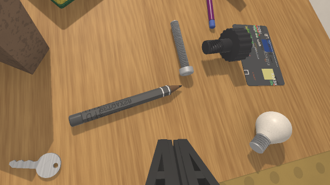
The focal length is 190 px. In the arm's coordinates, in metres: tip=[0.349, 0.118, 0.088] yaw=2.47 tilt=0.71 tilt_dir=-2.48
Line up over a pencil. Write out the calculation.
Pencil: at (121, 105)
Going straight down, the gripper lands at: (140, 143)
Offset right in the picture ~ -0.021 m
Offset up in the picture ~ 0.036 m
Picture right, in the arm's axes = (cos(yaw), sin(yaw)) = (cos(2.47), sin(2.47)) = (-0.783, 0.622)
Picture up, in the arm's axes = (-sin(yaw), cos(yaw)) = (-0.622, -0.783)
Move = offset right * picture right + offset up * picture up = -0.021 * (-0.783, 0.622) + 0.036 * (-0.622, -0.783) = (-0.006, -0.041) m
Goal = tip + move = (0.349, 0.118) + (-0.006, -0.041) = (0.343, 0.077) m
Distance to move = sqrt((-0.006)**2 + (-0.041)**2) = 0.041 m
Already lined up (within 0.02 m)? 0.041 >= 0.02, so no
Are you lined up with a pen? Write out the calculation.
Pen: at (209, 0)
Going straight down, the gripper lands at: (140, 143)
Offset right in the picture ~ 0.092 m
Offset up in the picture ~ 0.179 m
Picture right, in the arm's axes = (cos(yaw), sin(yaw)) = (cos(2.47), sin(2.47)) = (-0.783, 0.622)
Picture up, in the arm's axes = (-sin(yaw), cos(yaw)) = (-0.622, -0.783)
Move = offset right * picture right + offset up * picture up = 0.092 * (-0.783, 0.622) + 0.179 * (-0.622, -0.783) = (-0.183, -0.083) m
Goal = tip + move = (0.349, 0.118) + (-0.183, -0.083) = (0.166, 0.035) m
Distance to move = sqrt((-0.183)**2 + (-0.083)**2) = 0.201 m
Lined up (within 0.02 m)? 0.201 >= 0.02, so no
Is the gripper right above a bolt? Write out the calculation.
Bolt: at (181, 50)
Going straight down, the gripper lands at: (140, 143)
Offset right in the picture ~ 0.043 m
Offset up in the picture ~ 0.098 m
Picture right, in the arm's axes = (cos(yaw), sin(yaw)) = (cos(2.47), sin(2.47)) = (-0.783, 0.622)
Picture up, in the arm's axes = (-sin(yaw), cos(yaw)) = (-0.622, -0.783)
Move = offset right * picture right + offset up * picture up = 0.043 * (-0.783, 0.622) + 0.098 * (-0.622, -0.783) = (-0.095, -0.050) m
Goal = tip + move = (0.349, 0.118) + (-0.095, -0.050) = (0.254, 0.068) m
Distance to move = sqrt((-0.095)**2 + (-0.050)**2) = 0.107 m
Lined up (within 0.02 m)? 0.107 >= 0.02, so no
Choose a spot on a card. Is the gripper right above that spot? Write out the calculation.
Card: at (261, 59)
Going straight down, the gripper lands at: (140, 143)
Offset right in the picture ~ 0.157 m
Offset up in the picture ~ 0.099 m
Picture right, in the arm's axes = (cos(yaw), sin(yaw)) = (cos(2.47), sin(2.47)) = (-0.783, 0.622)
Picture up, in the arm's axes = (-sin(yaw), cos(yaw)) = (-0.622, -0.783)
Move = offset right * picture right + offset up * picture up = 0.157 * (-0.783, 0.622) + 0.099 * (-0.622, -0.783) = (-0.185, 0.020) m
Goal = tip + move = (0.349, 0.118) + (-0.185, 0.020) = (0.164, 0.138) m
Distance to move = sqrt((-0.185)**2 + 0.020**2) = 0.186 m
Lined up (within 0.02 m)? 0.186 >= 0.02, so no
